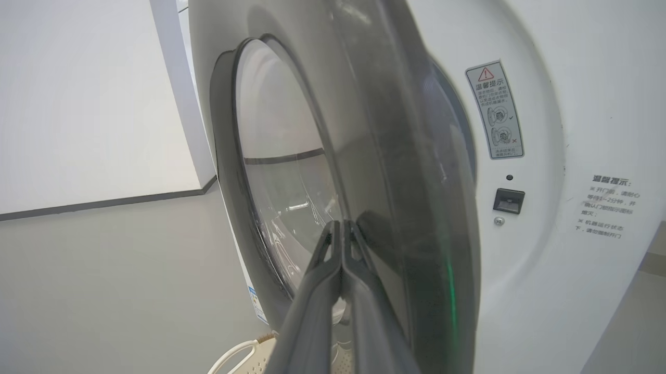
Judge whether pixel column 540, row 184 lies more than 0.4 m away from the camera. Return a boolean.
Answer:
False
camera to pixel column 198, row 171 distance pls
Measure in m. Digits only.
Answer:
1.617
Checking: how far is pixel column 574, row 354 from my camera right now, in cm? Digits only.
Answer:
20.4
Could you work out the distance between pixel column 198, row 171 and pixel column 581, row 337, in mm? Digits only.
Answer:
1782
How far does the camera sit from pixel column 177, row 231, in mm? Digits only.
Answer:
1175
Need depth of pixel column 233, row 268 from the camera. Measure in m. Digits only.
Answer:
0.877
